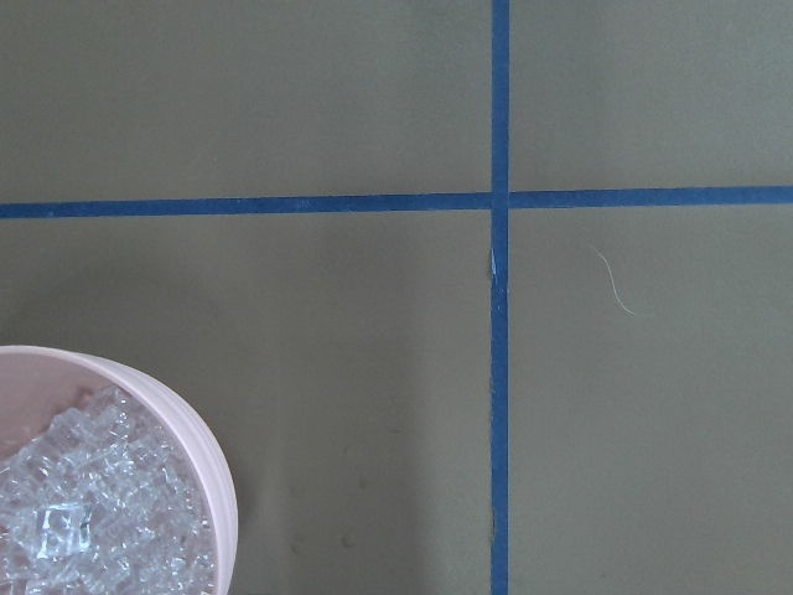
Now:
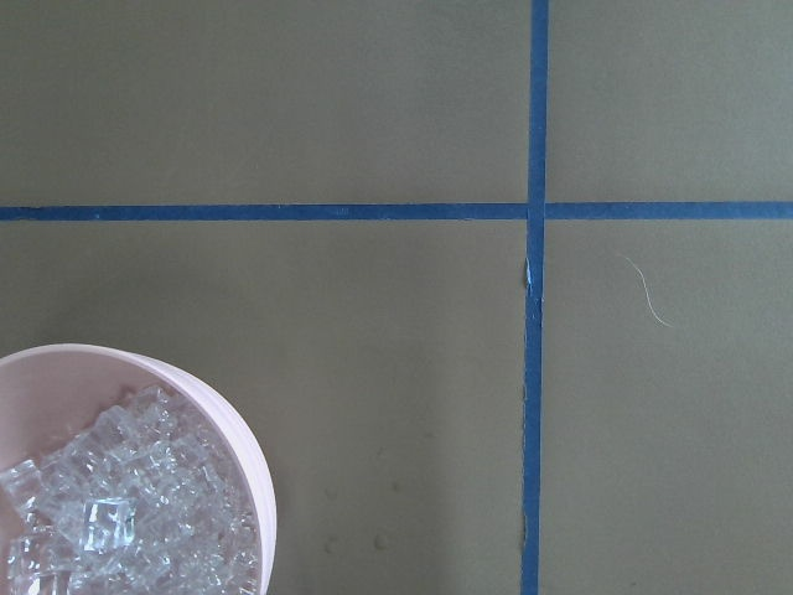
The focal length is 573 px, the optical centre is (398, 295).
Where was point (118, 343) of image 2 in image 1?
[75, 344]
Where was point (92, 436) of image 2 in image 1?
[46, 441]
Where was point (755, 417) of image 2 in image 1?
[722, 404]
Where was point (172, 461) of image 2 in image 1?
[130, 464]
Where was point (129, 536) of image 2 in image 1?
[85, 542]
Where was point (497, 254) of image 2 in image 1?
[461, 245]
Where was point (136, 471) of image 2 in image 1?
[92, 475]
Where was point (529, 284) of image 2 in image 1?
[494, 275]
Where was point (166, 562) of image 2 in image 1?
[126, 567]
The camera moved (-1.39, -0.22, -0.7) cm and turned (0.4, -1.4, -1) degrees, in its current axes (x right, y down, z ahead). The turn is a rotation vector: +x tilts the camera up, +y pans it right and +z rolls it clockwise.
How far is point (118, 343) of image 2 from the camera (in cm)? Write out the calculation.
Same point in image 1: (75, 344)
Lens distortion: small
With the camera's turn undone = (75, 344) rotated by (-0.4, 1.4, 1) degrees = (92, 342)
Shift in x = 92 - 118 = -26 px
Pixels from centre = 92 - 398 = -306 px
Depth = (focal length * move right - pixels from centre * move ahead) / shift = (573 * (-1.39) - (-306) * (-0.7)) / (-26) = (-796.47 - 214.2) / (-26) = -1010.67 / (-26) = 38.9 cm
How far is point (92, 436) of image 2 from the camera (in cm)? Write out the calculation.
Same point in image 1: (46, 441)
Lens distortion: small
With the camera's turn undone = (46, 441) rotated by (-0.4, 1.4, 1) degrees = (62, 437)
Shift in x = 62 - 92 = -30 px
Pixels from centre = 62 - 398 = -336 px
Depth = (focal length * move right - pixels from centre * move ahead) / shift = (573 * (-1.39) - (-336) * (-0.7)) / (-30) = (-796.47 - 235.2) / (-30) = -1031.67 / (-30) = 34.4 cm
